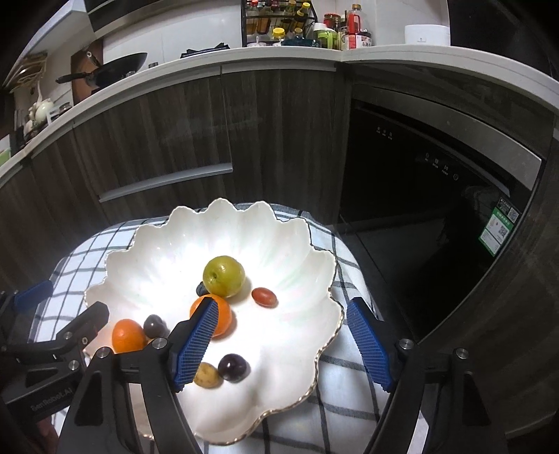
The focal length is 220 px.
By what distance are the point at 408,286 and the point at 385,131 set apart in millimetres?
401

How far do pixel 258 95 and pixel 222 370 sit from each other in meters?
0.68

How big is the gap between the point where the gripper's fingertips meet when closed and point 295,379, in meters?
0.07

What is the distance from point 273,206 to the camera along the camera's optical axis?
1.274ft

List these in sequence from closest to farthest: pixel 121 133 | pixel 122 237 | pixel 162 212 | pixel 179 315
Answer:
pixel 179 315
pixel 122 237
pixel 121 133
pixel 162 212

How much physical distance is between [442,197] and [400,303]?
1.080 ft

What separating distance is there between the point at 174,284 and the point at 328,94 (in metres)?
0.69

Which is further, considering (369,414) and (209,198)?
(209,198)

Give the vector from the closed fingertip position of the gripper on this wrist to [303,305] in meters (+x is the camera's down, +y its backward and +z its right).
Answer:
(0.028, -0.078, 0.019)

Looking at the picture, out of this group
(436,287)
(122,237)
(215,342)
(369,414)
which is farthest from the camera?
(436,287)

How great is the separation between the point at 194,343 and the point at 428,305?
1.663ft

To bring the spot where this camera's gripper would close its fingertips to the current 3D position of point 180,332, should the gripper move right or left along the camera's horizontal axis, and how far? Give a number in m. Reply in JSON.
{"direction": "left", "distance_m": 0.045}

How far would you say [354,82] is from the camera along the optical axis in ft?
1.66

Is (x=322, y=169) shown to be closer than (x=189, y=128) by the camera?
No

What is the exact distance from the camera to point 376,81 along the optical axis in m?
0.41

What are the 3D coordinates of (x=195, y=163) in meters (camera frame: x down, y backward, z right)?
(-0.265, -0.662, -0.298)

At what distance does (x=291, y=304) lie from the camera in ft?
0.72

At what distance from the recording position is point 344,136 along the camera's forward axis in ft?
2.18

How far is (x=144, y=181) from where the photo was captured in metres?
0.65

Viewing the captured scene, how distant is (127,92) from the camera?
417mm

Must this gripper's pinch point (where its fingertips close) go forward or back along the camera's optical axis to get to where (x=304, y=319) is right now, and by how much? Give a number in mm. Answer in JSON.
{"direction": "forward", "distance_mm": 66}

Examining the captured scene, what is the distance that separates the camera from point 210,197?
759 mm

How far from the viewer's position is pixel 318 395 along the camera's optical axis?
0.505 feet

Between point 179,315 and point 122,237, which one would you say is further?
point 122,237

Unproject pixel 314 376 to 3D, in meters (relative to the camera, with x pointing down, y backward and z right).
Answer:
(0.091, -0.122, 0.021)

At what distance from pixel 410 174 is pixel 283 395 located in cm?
47.3

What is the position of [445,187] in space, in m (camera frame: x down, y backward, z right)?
(-0.098, -0.304, 0.301)
